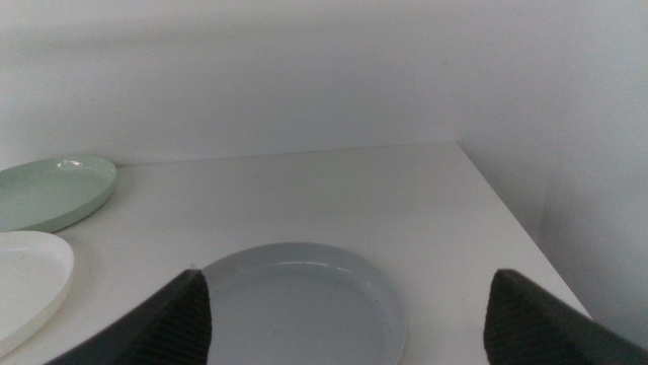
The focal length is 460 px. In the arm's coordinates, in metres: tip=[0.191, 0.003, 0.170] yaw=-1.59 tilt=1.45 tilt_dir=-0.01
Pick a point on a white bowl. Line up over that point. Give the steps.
White bowl: pixel (28, 279)
Going straight down, the gripper lands: below the image
Gap right in the image ≈ -0.284 m
Gap up in the image ≈ 0.241 m
Image right, in the arm's axes = (cos(yaw), sin(yaw)) = (cos(-1.59), sin(-1.59)) = (-0.019, -1.000)
Image up, in the arm's axes = (-sin(yaw), cos(yaw)) = (1.000, -0.019)
Move = gap right * image right + gap up * image up = -0.284 * (-0.019, -1.000) + 0.241 * (1.000, -0.019) = (0.246, 0.279) m
Goal = tip + move = (0.191, 0.003) + (0.246, 0.279) = (0.437, 0.282) m
Length of the move = sqrt(0.246^2 + 0.279^2) = 0.372 m
Lined up before moving (within 0.02 m)? 0.372 >= 0.02, so no
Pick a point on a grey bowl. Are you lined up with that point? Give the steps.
Grey bowl: pixel (293, 304)
Going straight down, the gripper lands: below the image
Gap right in the image ≈ -0.039 m
Gap up in the image ≈ 0.195 m
Image right, in the arm's axes = (cos(yaw), sin(yaw)) = (cos(-1.59), sin(-1.59)) = (-0.019, -1.000)
Image up, in the arm's axes = (-sin(yaw), cos(yaw)) = (1.000, -0.019)
Move = gap right * image right + gap up * image up = -0.039 * (-0.019, -1.000) + 0.195 * (1.000, -0.019) = (0.196, 0.035) m
Goal = tip + move = (0.191, 0.003) + (0.196, 0.035) = (0.387, 0.038) m
Length of the move = sqrt(0.196^2 + 0.035^2) = 0.199 m
Lined up (within 0.02 m)? 0.199 >= 0.02, so no
